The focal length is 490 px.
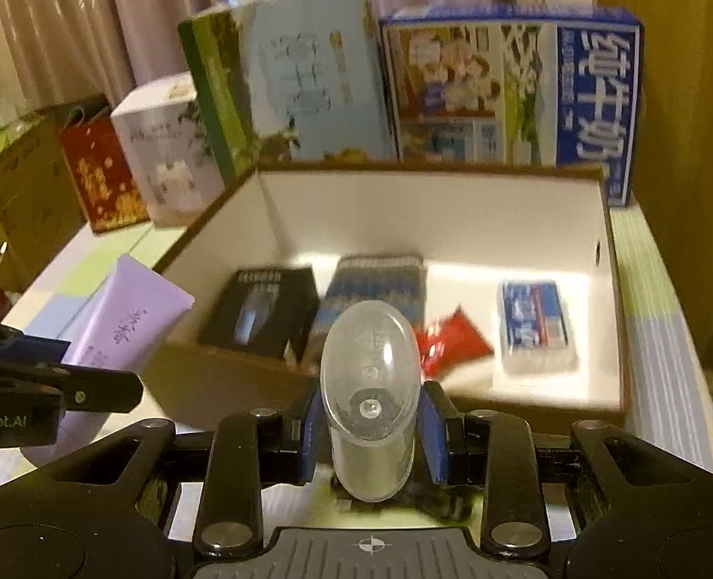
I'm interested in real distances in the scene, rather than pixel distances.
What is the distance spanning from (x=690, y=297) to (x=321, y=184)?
660 millimetres

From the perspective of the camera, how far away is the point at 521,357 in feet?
1.202

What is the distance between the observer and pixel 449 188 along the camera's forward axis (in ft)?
1.434

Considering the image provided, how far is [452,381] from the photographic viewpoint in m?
0.388

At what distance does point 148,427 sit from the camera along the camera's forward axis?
88 millimetres

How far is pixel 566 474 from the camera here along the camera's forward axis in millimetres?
82

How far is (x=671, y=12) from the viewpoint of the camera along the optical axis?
441 millimetres

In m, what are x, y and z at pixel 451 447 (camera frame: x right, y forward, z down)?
(0.019, 0.096, 0.032)

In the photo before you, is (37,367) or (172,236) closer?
(37,367)

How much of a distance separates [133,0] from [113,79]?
28.5cm

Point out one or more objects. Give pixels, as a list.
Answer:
- clear plastic cup [371,379]

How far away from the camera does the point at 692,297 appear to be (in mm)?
707

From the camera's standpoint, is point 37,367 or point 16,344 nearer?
point 37,367

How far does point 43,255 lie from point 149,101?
91.9 cm

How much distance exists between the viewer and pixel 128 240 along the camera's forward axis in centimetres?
64.8

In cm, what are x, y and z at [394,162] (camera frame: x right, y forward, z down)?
(3.4, 44.3, -11.7)

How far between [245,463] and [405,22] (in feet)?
1.634

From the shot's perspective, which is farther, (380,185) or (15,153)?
(15,153)
